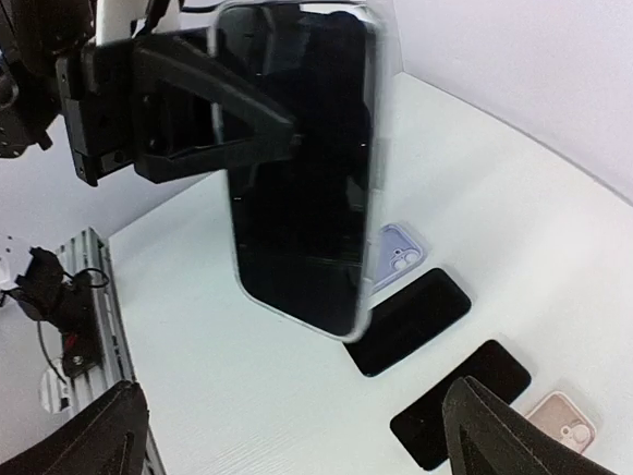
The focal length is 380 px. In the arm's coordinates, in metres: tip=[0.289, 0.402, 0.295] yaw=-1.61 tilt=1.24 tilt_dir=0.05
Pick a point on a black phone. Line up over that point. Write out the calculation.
Black phone: at (409, 318)
Going straight down, the gripper lands at: (378, 472)
Offset right in the image: about 0.053 m
Offset up in the image: about 0.165 m
Image right, in the arm's axes = (cos(yaw), sin(yaw)) = (cos(-1.61), sin(-1.61)) = (-0.039, -0.999)
Image up, in the arm's axes = (-sin(yaw), cos(yaw)) = (0.999, -0.039)
Move = offset right * image right + offset up * image up = 0.053 * (-0.039, -0.999) + 0.165 * (0.999, -0.039) = (0.163, -0.059) m
Target = tip + move = (0.289, 0.402) + (0.163, -0.059) = (0.452, 0.343) m
Distance to move = sqrt(0.163^2 + (-0.059)^2) = 0.173 m
Lined up to begin with (within 0.02 m)? 0.173 >= 0.02, so no
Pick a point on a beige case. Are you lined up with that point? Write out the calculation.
Beige case: at (557, 416)
Going straight down, the gripper lands at: (378, 472)
Offset right in the image: about 0.188 m
Offset up in the image: about 0.015 m
Image right, in the arm's axes = (cos(yaw), sin(yaw)) = (cos(-1.61), sin(-1.61)) = (-0.039, -0.999)
Image up, in the arm's axes = (-sin(yaw), cos(yaw)) = (0.999, -0.039)
Move = offset right * image right + offset up * image up = 0.188 * (-0.039, -0.999) + 0.015 * (0.999, -0.039) = (0.008, -0.188) m
Target = tip + move = (0.289, 0.402) + (0.008, -0.188) = (0.297, 0.214) m
Distance to move = sqrt(0.008^2 + (-0.188)^2) = 0.188 m
Lined up (within 0.02 m)? 0.188 >= 0.02, so no
